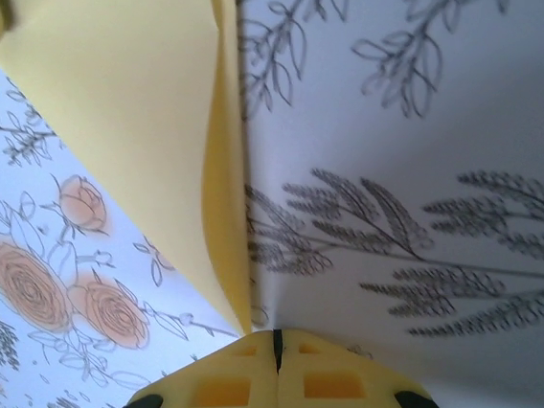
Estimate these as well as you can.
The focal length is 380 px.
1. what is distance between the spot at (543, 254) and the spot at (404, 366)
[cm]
Best guess: 3.8 centimetres.
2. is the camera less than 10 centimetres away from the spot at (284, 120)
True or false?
True
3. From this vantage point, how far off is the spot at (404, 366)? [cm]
Looks like 8.2 centimetres.
